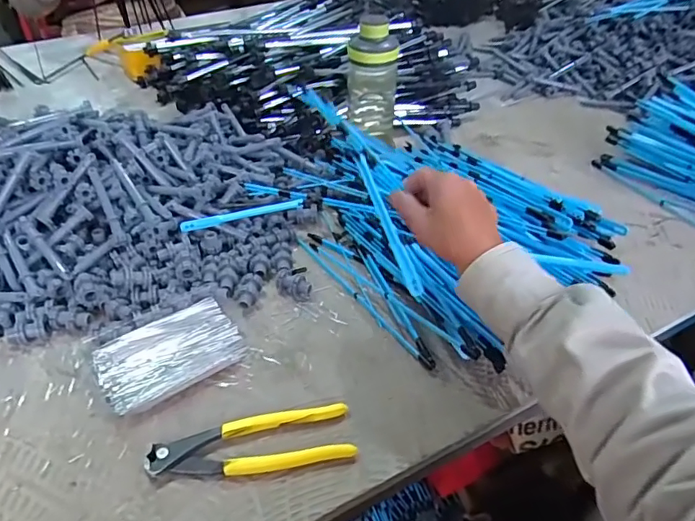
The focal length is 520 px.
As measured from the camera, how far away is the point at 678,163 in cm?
68.1

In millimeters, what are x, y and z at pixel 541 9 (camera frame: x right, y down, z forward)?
(388, -505, 1081)

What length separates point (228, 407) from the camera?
1.496 feet

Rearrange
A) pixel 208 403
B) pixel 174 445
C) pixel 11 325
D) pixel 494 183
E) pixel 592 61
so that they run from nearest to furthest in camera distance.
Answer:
pixel 174 445 < pixel 208 403 < pixel 11 325 < pixel 494 183 < pixel 592 61

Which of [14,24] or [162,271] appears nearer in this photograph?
[162,271]

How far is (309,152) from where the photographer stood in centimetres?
73.6

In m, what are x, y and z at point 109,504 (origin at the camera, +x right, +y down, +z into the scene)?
(-0.184, 0.188, 0.392)

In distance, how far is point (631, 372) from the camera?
33.8 centimetres

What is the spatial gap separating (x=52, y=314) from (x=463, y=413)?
1.335 feet

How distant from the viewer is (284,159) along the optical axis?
2.306 ft

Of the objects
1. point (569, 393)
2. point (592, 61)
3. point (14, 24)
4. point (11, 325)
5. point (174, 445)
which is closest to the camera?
point (569, 393)

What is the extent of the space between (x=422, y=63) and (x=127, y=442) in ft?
2.287

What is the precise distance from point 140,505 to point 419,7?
1078 millimetres

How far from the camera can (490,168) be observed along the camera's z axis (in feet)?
2.250

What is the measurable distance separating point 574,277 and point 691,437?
0.249m

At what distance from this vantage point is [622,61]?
0.917m

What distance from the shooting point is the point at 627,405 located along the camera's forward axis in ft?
1.082

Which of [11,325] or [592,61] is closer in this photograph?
[11,325]

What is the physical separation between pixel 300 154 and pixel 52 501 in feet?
1.646

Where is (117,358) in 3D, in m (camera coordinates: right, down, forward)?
(-0.213, 0.091, 0.474)

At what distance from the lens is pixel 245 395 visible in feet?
1.536

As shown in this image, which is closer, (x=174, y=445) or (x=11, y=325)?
(x=174, y=445)

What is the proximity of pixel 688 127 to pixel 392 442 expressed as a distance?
0.546 metres
